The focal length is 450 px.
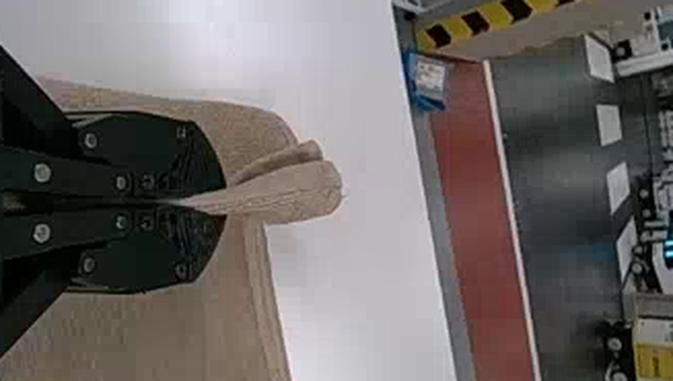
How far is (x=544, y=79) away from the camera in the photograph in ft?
13.091

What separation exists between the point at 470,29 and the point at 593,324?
3741 millimetres

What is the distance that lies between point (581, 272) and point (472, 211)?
239.6 centimetres

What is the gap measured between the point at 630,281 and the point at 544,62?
3860 mm

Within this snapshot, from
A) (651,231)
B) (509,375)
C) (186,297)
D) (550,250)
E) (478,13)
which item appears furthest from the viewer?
(651,231)

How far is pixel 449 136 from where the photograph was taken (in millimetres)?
2470

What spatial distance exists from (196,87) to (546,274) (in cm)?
369.3

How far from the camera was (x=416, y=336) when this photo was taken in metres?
0.457

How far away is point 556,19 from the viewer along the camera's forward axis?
1.991 meters

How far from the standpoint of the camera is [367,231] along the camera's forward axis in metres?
0.420

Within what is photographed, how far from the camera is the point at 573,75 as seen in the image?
491.4 centimetres

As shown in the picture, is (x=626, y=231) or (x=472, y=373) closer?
(x=472, y=373)

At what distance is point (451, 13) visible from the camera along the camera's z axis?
2013mm

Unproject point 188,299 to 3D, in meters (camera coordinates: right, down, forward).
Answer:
(-0.088, 0.065, 0.271)

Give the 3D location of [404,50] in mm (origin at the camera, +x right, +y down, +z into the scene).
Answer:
(313, -638, 2028)

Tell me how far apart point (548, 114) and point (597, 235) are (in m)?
1.873

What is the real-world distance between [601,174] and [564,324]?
2.684 m

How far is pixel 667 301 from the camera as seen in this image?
5.185m

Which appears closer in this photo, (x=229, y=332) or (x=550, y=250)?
(x=229, y=332)

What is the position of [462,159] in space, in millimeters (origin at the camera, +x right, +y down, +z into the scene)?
(735, -180, 2554)

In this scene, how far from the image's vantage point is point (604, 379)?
14.318 ft

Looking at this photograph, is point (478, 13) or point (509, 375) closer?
point (478, 13)

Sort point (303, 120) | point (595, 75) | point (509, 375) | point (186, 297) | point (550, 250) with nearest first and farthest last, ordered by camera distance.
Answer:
point (186, 297) → point (303, 120) → point (509, 375) → point (550, 250) → point (595, 75)
